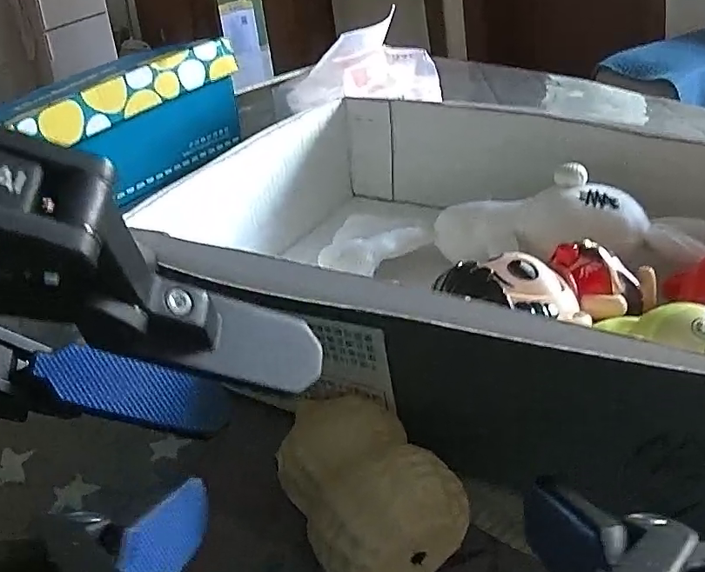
<question>What's the depth of point (152, 78) in this frame?</question>
<answer>~455 mm</answer>
<question>What's the depth of point (555, 64) in this frame?</question>
<answer>~2356 mm</answer>
<question>For this image, determine the depth of point (274, 373).</question>
<answer>~144 mm</answer>
